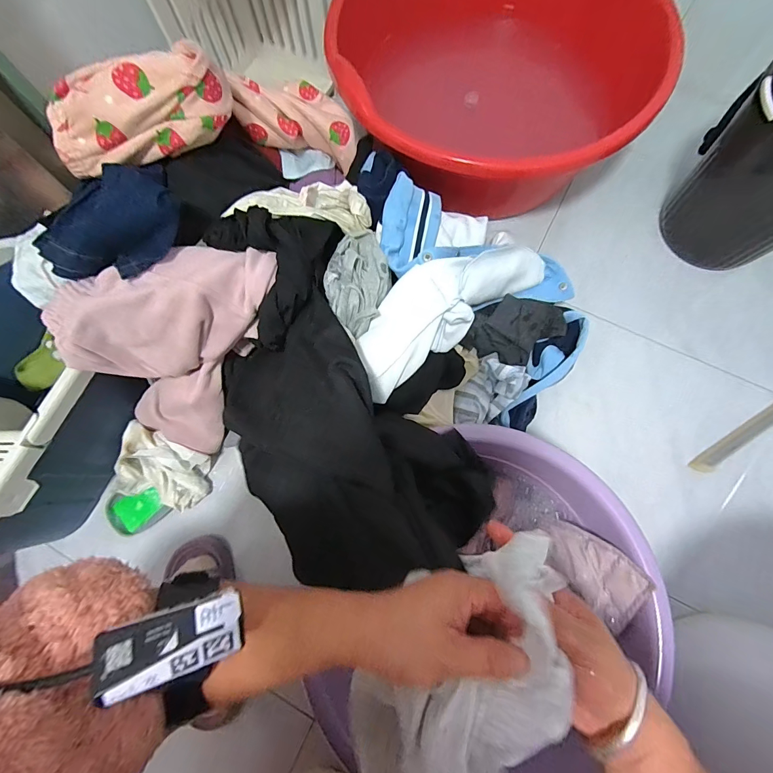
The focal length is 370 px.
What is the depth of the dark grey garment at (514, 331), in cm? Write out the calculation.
Opposite edges: (466, 333), (565, 333)
Real size: about 15.2 cm
Size in the image = 565 - 466 = 99 px
Depth = focal length * real size / size in the image = 370 * 15.2 / 99 = 56.8 cm
